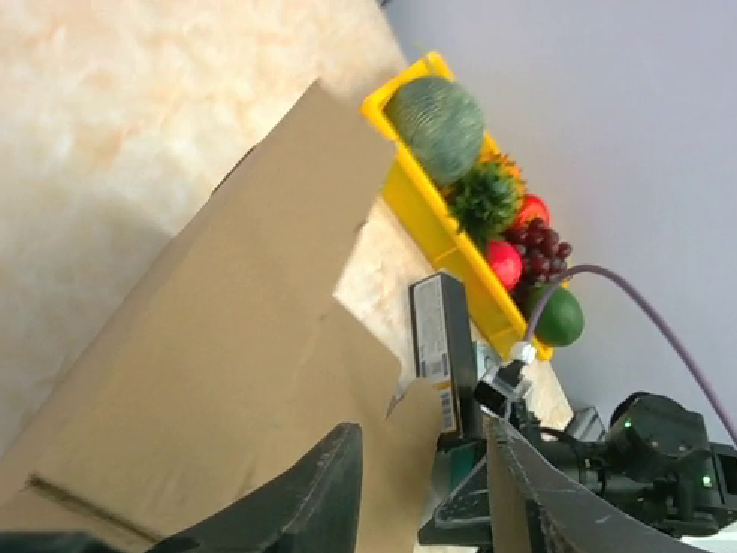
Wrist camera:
If the centre marker had to be moved to sit on the box seen at (x=229, y=359), should the marker go right or left? Answer: left
To back away from the box seen at (x=229, y=359), should the gripper move toward the right or left side of the image? Answer: right
